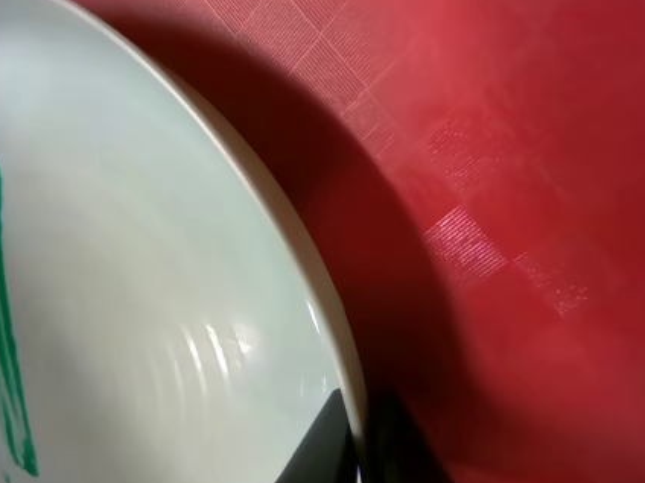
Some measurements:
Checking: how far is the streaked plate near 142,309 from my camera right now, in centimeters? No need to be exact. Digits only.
12
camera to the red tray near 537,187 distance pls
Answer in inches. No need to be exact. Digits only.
3
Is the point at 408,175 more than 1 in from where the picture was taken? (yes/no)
yes
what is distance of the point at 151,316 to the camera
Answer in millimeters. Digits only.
122
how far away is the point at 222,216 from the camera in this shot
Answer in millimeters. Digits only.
102
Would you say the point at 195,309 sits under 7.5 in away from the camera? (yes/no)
yes
